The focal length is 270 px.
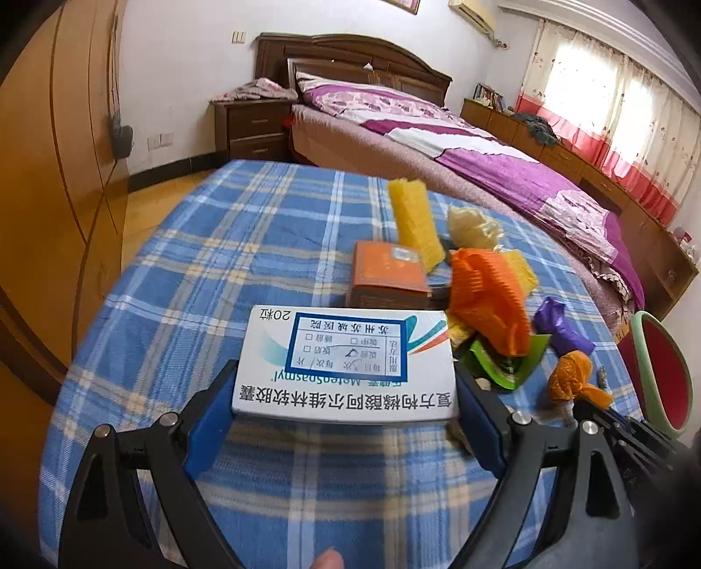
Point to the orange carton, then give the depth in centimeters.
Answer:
(389, 272), 15.2 centimeters

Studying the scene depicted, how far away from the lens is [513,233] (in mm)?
358

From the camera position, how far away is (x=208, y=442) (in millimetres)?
70

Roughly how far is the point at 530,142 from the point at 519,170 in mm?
1920

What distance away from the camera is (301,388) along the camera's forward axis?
0.095 m

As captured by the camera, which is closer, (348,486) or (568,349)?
(348,486)

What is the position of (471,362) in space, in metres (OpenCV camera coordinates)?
(0.085, 0.050, 0.166)

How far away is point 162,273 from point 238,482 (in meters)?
0.167

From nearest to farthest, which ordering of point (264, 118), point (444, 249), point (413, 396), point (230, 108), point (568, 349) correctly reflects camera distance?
1. point (413, 396)
2. point (568, 349)
3. point (444, 249)
4. point (230, 108)
5. point (264, 118)

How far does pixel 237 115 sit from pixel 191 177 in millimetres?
579

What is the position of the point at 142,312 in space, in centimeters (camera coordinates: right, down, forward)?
(-14.9, 1.7, 15.4)

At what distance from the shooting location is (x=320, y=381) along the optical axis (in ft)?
0.319

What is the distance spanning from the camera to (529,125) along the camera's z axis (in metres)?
2.055

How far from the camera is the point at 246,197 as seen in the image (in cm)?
28.3

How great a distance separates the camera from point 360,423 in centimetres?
8.9

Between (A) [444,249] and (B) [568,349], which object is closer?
(B) [568,349]

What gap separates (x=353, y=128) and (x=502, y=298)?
1.210 meters

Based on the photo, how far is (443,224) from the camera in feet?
1.041
